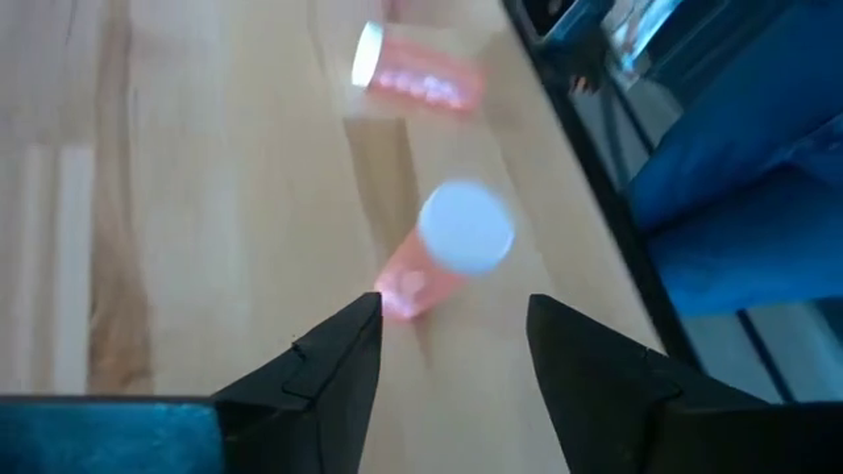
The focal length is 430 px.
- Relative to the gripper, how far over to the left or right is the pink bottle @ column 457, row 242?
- Left 0.001 m
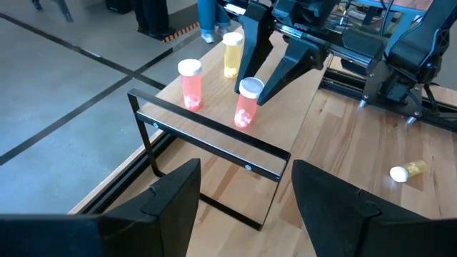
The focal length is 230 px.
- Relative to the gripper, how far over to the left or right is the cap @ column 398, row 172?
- Right 0.290 m
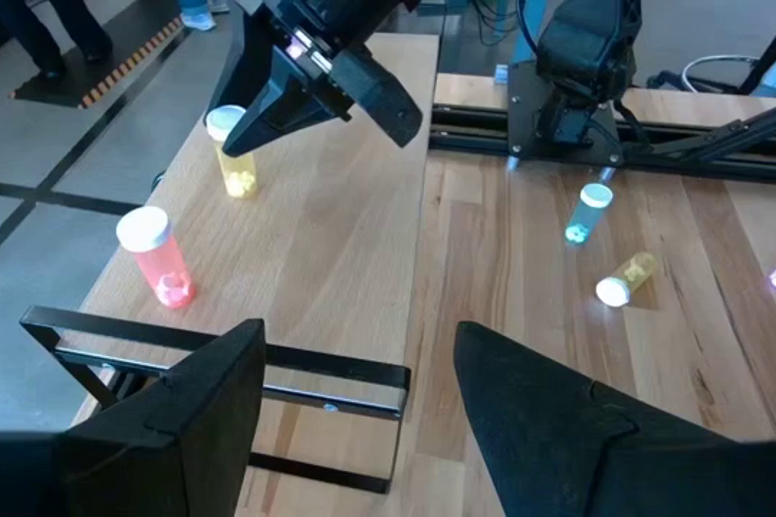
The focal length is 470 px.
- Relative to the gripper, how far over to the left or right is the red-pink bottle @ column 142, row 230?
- Left 0.105 m
